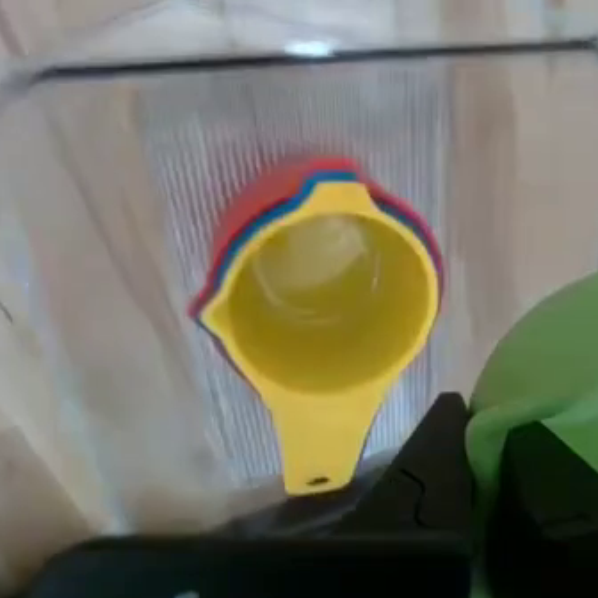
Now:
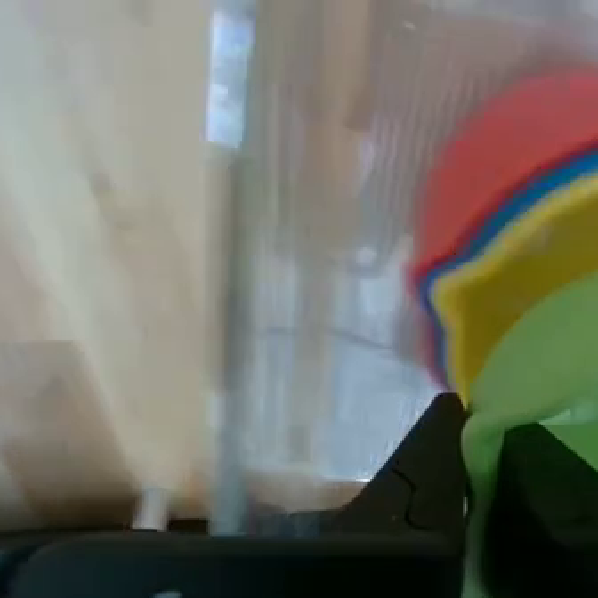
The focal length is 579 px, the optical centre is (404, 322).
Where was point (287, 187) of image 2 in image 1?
[132, 281]
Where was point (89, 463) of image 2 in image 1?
[53, 523]
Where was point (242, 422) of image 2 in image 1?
[160, 458]
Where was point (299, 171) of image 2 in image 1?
[136, 269]
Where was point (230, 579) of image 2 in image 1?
on the gripper
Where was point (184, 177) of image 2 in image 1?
[59, 293]
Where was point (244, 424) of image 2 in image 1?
[161, 459]
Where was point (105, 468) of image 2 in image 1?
[66, 524]
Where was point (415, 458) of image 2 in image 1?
on the gripper
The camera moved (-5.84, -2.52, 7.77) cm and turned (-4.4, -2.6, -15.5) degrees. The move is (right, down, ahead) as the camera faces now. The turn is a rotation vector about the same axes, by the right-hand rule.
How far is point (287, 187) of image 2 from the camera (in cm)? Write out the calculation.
Match in image 1: (132, 281)
Lens distortion: small
With the camera's turn undone = (132, 281) rotated by (4.4, 2.6, 15.5) degrees = (186, 170)
Shift in x = 186 − 287 = -101 px
Pixels from centre = 186 − 404 = -218 px
Depth = (focal length × move right − pixels from centre × move ahead) ÷ shift = (579 × (-5.84) − (-218) × 7.77) ÷ (-101) = (-3381.36 − (-1693.86)) ÷ (-101) = -1687.5 ÷ (-101) = 16.7 cm
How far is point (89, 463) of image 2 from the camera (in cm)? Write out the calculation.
Match in image 1: (53, 523)
Lens distortion: small
With the camera's turn undone = (53, 523) rotated by (4.4, 2.6, 15.5) degrees = (60, 378)
Shift in y = 378 − 463 = -85 px
Pixels from centre = 378 − 322 = 56 px
Depth = (focal length × move down − pixels from centre × move ahead) ÷ shift = (579 × (-2.52) − 56 × 7.77) ÷ (-85) = (-1459.08 − 435.12) ÷ (-85) = -1894.2 ÷ (-85) = 22.3 cm
